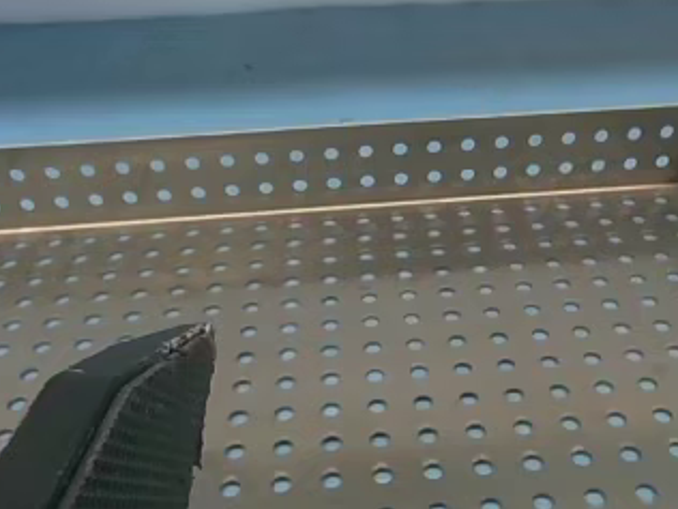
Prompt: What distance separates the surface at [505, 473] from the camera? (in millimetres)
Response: 271 millimetres.

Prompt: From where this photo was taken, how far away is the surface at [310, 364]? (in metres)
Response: Somewhere near 0.32 metres.

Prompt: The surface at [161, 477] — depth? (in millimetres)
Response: It's about 86 millimetres away.

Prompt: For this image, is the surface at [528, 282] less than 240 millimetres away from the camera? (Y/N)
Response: N

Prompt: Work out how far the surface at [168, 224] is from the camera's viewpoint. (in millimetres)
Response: It's roughly 405 millimetres from the lens.

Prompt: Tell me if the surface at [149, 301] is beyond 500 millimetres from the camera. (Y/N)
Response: N

